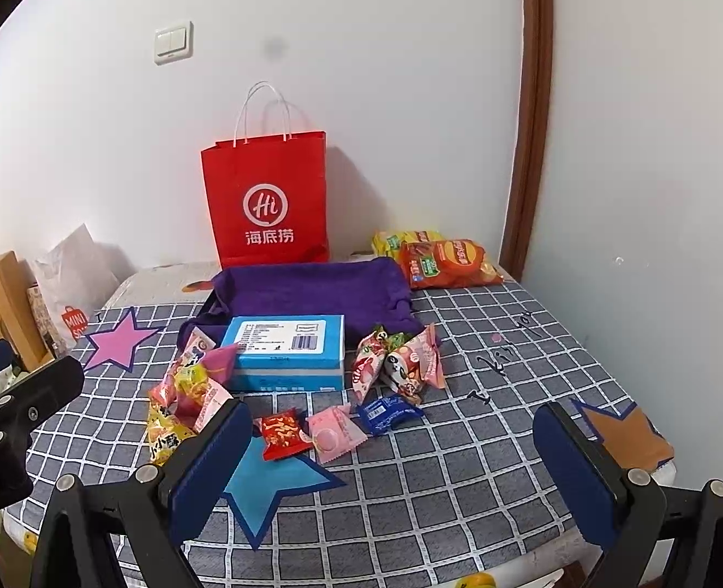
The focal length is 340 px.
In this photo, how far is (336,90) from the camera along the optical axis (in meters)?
0.602

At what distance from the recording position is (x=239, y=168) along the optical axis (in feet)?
1.789

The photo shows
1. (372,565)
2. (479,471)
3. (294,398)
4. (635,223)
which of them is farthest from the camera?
(635,223)

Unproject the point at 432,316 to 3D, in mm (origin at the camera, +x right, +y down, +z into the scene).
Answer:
(115, 36, 537)

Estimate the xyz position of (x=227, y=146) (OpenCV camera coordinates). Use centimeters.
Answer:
(-25.0, -27.0, 54.1)

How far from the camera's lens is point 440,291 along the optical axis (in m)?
0.608

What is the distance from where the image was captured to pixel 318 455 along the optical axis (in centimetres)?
31.0

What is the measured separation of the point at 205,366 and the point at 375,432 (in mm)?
202

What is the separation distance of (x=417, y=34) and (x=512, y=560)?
0.860 meters

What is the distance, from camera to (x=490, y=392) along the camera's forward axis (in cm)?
38.4

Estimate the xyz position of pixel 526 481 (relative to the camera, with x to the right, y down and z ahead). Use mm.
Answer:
(162, 188, 267)

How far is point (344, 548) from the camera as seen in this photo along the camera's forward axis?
0.742ft

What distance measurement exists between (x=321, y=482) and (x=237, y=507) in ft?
0.288

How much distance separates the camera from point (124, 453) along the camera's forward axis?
0.939 ft

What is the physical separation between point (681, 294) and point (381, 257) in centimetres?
55.6

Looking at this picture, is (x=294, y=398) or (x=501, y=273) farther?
(x=501, y=273)

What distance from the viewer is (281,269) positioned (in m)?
0.631

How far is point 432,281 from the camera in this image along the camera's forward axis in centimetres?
60.4

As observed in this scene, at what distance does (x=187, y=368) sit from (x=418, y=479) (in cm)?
27.5

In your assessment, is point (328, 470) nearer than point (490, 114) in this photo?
Yes

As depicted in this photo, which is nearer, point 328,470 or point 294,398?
point 328,470

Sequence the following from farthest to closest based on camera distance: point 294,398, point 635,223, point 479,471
point 635,223 → point 294,398 → point 479,471

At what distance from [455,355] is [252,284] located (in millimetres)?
394
